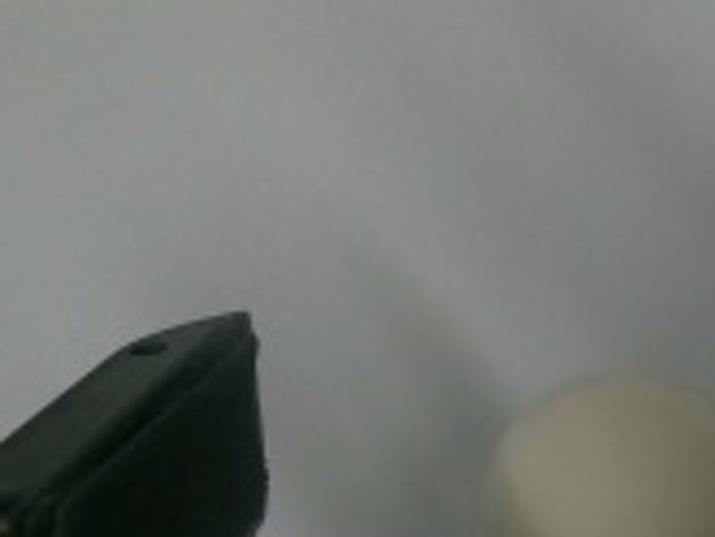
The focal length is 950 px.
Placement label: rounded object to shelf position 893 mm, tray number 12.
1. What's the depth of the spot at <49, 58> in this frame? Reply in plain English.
Maybe 190 millimetres.
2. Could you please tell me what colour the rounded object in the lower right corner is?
The rounded object is a pale cream colour.
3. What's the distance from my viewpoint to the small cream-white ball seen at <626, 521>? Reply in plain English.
The camera is 116 millimetres from the small cream-white ball seen at <626, 521>.
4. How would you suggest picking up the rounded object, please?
Close the gripper gently around its middle so that it doesn't roll or slip away.
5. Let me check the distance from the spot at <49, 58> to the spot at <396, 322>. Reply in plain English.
About 82 millimetres, straight-line.
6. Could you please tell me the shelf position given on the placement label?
893 mm
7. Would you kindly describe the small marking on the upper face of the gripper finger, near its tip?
A small dark spot or hole
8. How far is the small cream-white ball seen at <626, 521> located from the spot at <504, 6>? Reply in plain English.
I'd say 107 millimetres.
